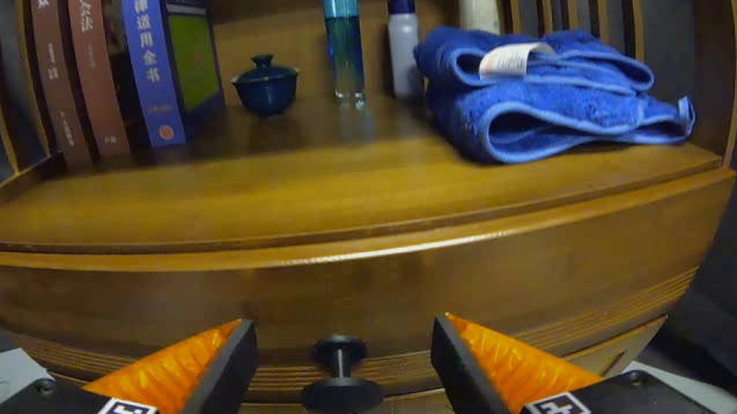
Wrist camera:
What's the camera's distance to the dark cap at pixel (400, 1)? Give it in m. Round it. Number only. 0.37
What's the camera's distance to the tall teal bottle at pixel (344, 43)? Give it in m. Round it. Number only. 0.39
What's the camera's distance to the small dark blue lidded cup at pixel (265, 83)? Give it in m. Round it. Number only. 0.38
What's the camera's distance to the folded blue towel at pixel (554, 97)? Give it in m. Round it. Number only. 0.20
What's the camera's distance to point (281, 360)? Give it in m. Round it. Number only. 0.17
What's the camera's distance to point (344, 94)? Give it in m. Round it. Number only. 0.42
